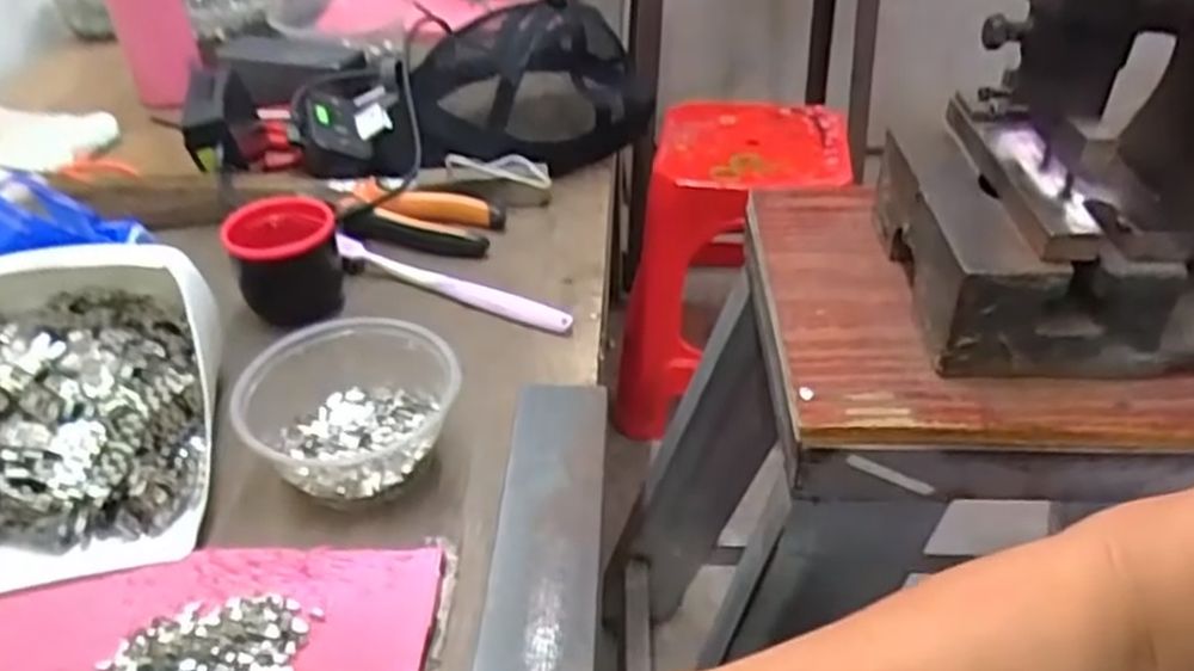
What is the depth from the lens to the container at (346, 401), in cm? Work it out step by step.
Edges: (230, 397), (457, 397)
Real span across the line of sight ≈ 11.5 cm
Span in pixels = 457 - 230 = 227 px
Focal length ≈ 900 px
Depth = focal length · real span / span in pixels = 900 · 11.5 / 227 = 45.6 cm
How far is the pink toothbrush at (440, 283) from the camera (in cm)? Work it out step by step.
Edges: (336, 245), (572, 328)
Real span across the line of sight ≈ 16.2 cm
Span in pixels = √((572 - 336)² + (328 - 245)²) = 250 px
Depth = focal length · real span / span in pixels = 900 · 16.2 / 250 = 58.3 cm
